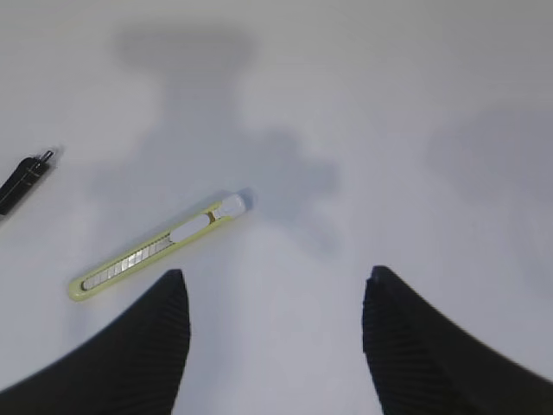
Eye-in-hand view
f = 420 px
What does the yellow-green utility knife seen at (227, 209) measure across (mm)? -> 14 mm.
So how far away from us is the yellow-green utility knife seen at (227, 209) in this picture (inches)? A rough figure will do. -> 11 in.
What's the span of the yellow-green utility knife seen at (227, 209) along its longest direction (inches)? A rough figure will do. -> 5 in.
